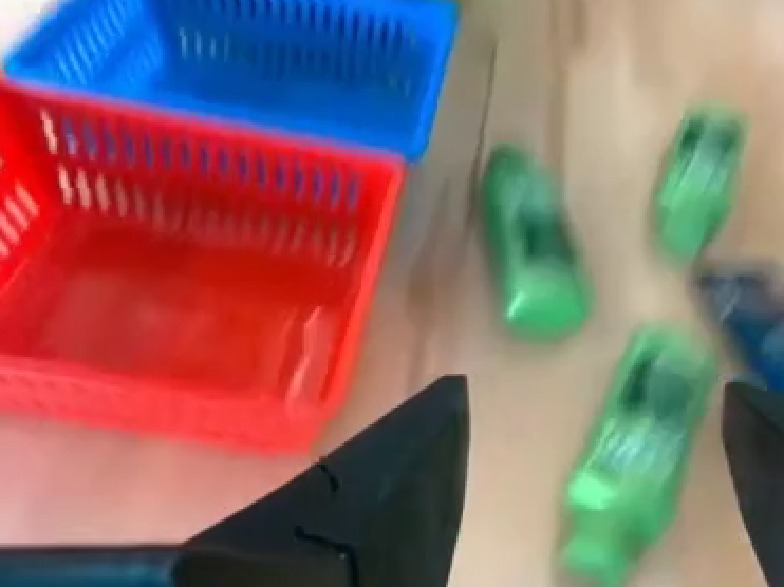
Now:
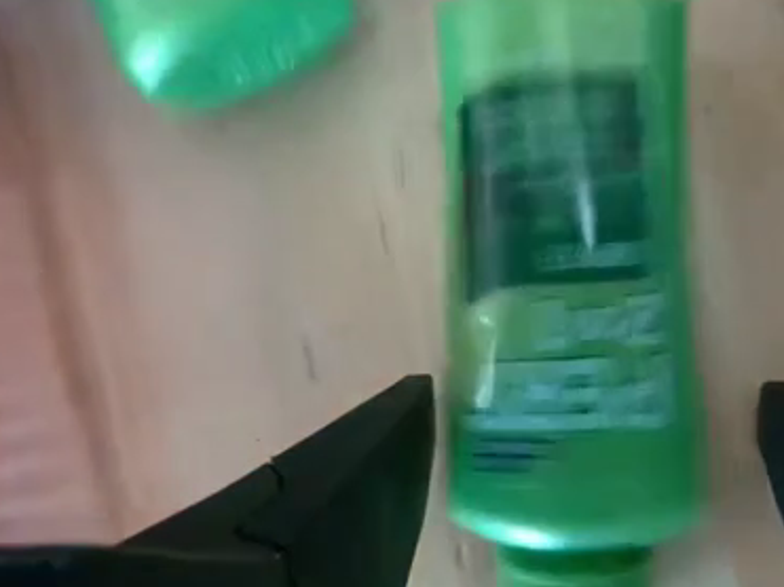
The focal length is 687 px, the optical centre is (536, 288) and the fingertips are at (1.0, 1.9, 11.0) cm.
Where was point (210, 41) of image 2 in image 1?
[533, 306]
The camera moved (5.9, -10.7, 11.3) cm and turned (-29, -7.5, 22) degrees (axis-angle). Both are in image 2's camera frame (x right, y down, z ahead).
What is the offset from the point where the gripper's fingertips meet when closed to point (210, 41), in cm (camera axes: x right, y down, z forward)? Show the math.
Same point in image 1: (533, 306)
Lens distortion: small
Corrected for the turn = (533, 306) rotated by (29, 7.5, -22) degrees = (563, -81)
Shift in x = 563 - 210 = 353 px
Pixels from centre = 563 - 536 = 27 px
Depth = (focal length × move right - pixels from centre × move ahead) / shift = (687 × 5.9 - 27 × 11.3) / 353 = (4053.3 - 305.1) / 353 = 3748.2 / 353 = 10.6 cm
Right of the camera = (x - centre x) × depth / focal length = (210 - 536) × 10.6 / 687 = -5.0 cm
Down from the camera = (y - centre y) × depth / focal length = (41 - 288) × 10.6 / 687 = -3.8 cm
From the fingertips = (right, down, depth) - fingertips = (-5.0, -3.8, 10.6) - (1.0, 1.9, 11.0) = (-6.0, -5.7, -0.4) cm
If I closed now, would that point be between the fingertips? no
